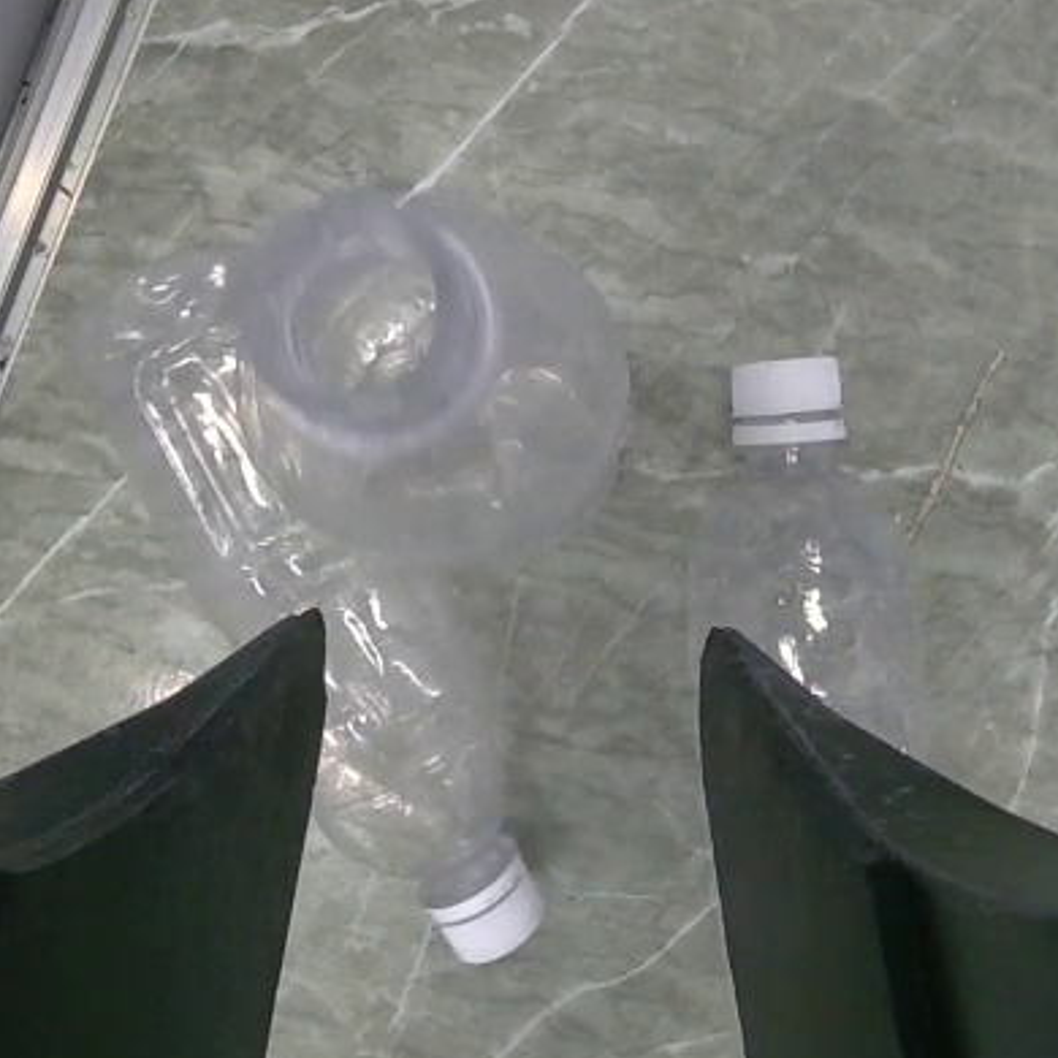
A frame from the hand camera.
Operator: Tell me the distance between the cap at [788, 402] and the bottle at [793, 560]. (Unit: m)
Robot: 0.046 m.
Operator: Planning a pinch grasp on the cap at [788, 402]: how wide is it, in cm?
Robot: 2.8 cm.
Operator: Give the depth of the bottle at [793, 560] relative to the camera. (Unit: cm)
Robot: 30.1 cm.
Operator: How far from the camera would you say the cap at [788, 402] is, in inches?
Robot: 11.2 in.
